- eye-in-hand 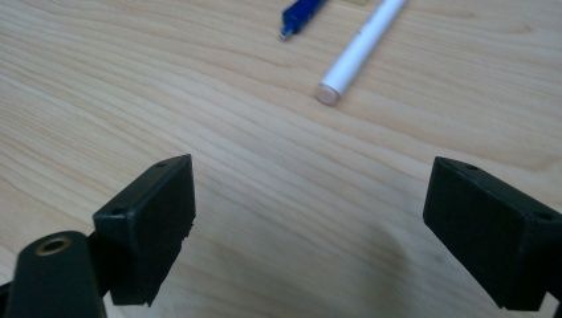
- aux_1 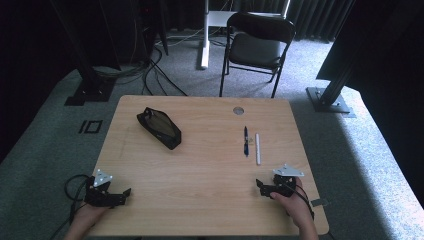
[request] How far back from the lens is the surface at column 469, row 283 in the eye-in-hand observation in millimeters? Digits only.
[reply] 104
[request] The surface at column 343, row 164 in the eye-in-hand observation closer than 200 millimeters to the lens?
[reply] Yes
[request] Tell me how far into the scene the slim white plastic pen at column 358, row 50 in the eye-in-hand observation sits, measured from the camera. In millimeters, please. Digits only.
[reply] 154
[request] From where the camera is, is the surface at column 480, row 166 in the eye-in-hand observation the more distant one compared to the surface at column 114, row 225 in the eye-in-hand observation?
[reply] Yes
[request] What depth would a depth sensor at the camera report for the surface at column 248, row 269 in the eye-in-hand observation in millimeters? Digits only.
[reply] 107
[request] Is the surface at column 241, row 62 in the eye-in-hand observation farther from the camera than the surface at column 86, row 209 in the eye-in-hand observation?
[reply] Yes
